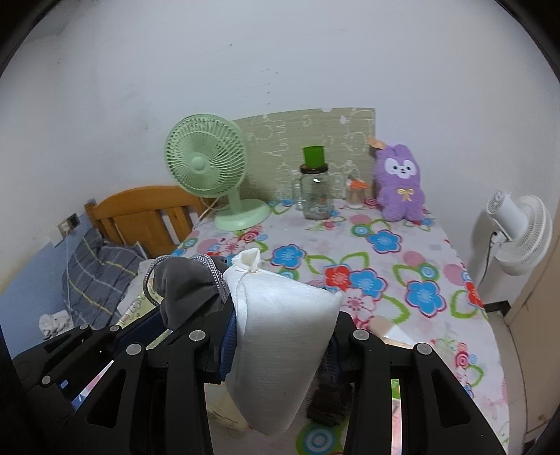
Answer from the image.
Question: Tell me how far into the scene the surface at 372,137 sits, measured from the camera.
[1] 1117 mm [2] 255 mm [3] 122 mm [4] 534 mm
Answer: [4] 534 mm

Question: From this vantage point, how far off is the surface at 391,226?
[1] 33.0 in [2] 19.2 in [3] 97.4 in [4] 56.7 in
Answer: [2] 19.2 in

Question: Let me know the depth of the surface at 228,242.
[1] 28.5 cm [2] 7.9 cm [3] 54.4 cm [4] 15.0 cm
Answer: [3] 54.4 cm

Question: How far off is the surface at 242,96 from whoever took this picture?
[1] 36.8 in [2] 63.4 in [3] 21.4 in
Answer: [3] 21.4 in

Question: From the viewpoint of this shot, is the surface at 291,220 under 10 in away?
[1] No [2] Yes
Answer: [1] No

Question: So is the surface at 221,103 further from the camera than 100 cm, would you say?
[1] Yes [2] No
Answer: [2] No

